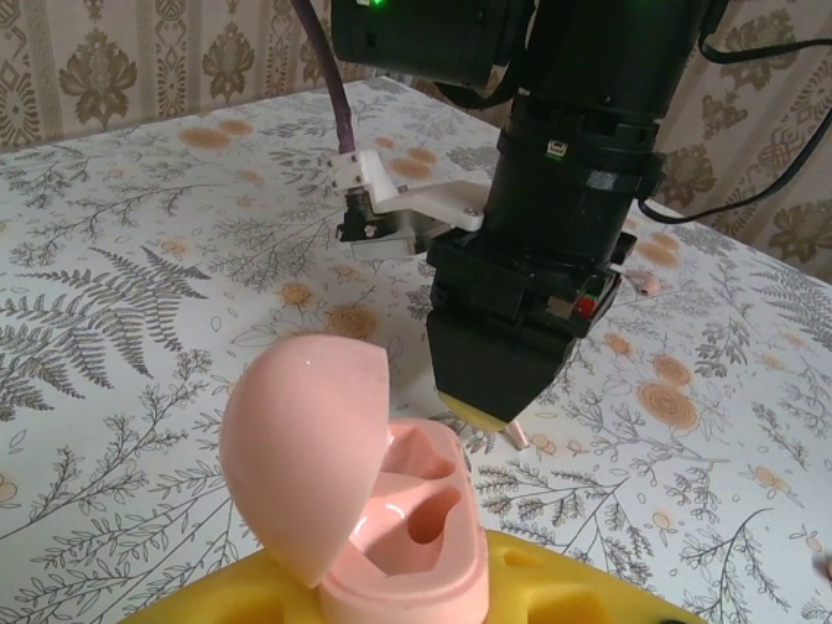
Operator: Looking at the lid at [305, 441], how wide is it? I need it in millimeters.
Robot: 20 mm
